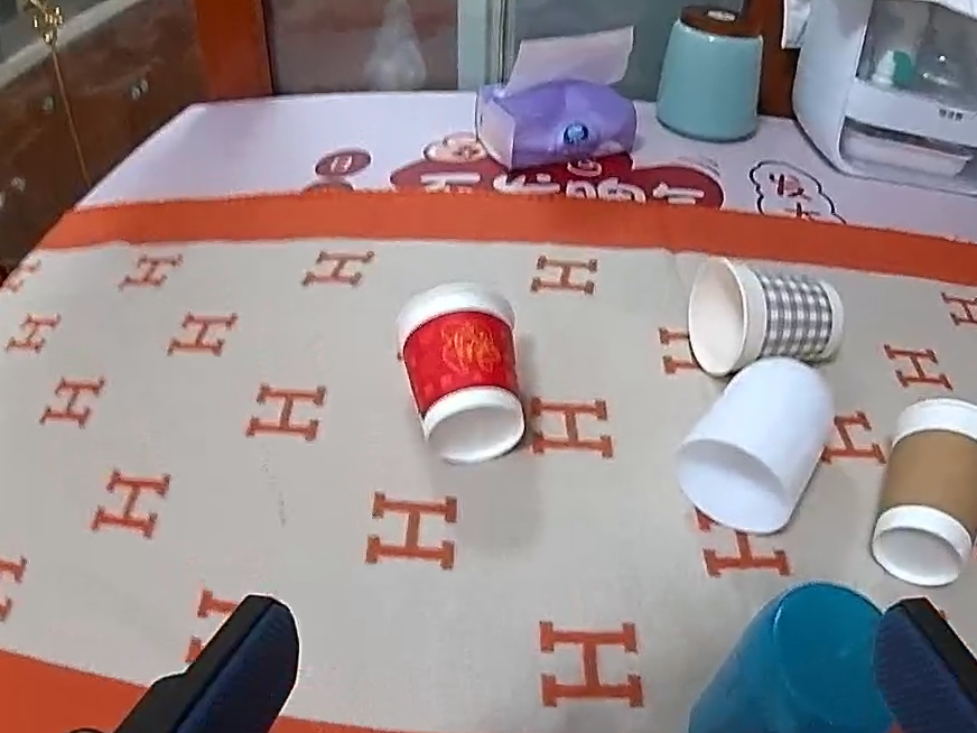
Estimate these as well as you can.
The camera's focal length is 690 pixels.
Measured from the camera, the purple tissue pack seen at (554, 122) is 61.6 centimeters away.
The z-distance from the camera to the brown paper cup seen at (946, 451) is 33.3 centimeters.
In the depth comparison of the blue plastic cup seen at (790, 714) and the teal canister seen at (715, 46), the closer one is the blue plastic cup.
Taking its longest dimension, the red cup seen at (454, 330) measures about 10.0 centimeters.
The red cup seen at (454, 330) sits 36.9 centimeters from the camera.
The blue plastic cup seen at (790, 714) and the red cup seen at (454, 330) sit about 25.8 centimeters from each other.
